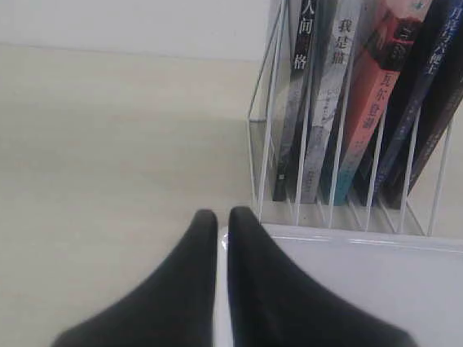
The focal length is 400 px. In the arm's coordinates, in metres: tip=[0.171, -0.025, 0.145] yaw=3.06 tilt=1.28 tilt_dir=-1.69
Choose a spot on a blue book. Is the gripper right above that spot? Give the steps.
Blue book: at (451, 0)
Spot straight below the gripper: below the picture
Gap right in the picture ≈ 0.156 m
Gap up in the picture ≈ 0.211 m
Picture right, in the arm's axes = (cos(yaw), sin(yaw)) = (cos(3.06), sin(3.06)) = (-0.997, 0.082)
Picture up, in the arm's axes = (-sin(yaw), cos(yaw)) = (-0.082, -0.997)
Move = gap right × picture right + gap up × picture up = 0.156 × (-0.997, 0.082) + 0.211 × (-0.082, -0.997) = (-0.173, -0.198) m
Target = tip + move = (0.171, -0.025) + (-0.173, -0.198) = (-0.002, -0.223) m
Length of the move = √((-0.173)² + (-0.198)²) = 0.263 m
Lined up (within 0.02 m)? 0.263 ≥ 0.02, so no
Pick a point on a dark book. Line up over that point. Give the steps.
Dark book: at (460, 67)
Spot straight below the gripper: below the picture
Gap right in the picture ≈ 0.199 m
Gap up in the picture ≈ 0.228 m
Picture right, in the arm's axes = (cos(yaw), sin(yaw)) = (cos(3.06), sin(3.06)) = (-0.997, 0.082)
Picture up, in the arm's axes = (-sin(yaw), cos(yaw)) = (-0.082, -0.997)
Move = gap right × picture right + gap up × picture up = 0.199 × (-0.997, 0.082) + 0.228 × (-0.082, -0.997) = (-0.217, -0.211) m
Target = tip + move = (0.171, -0.025) + (-0.217, -0.211) = (-0.046, -0.236) m
Length of the move = √((-0.217)² + (-0.211)²) = 0.303 m
Already lined up (within 0.02 m)? 0.303 ≥ 0.02, so no
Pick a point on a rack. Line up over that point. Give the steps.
Rack: at (357, 216)
Spot straight below the gripper: below the picture
Gap right in the picture ≈ 0.147 m
Gap up in the picture ≈ 0.189 m
Picture right, in the arm's axes = (cos(yaw), sin(yaw)) = (cos(3.06), sin(3.06)) = (-0.997, 0.082)
Picture up, in the arm's axes = (-sin(yaw), cos(yaw)) = (-0.082, -0.997)
Move = gap right × picture right + gap up × picture up = 0.147 × (-0.997, 0.082) + 0.189 × (-0.082, -0.997) = (-0.162, -0.176) m
Target = tip + move = (0.171, -0.025) + (-0.162, -0.176) = (0.009, -0.201) m
Length of the move = √((-0.162)² + (-0.176)²) = 0.239 m
Already lined up (within 0.02 m)? 0.239 ≥ 0.02, so no
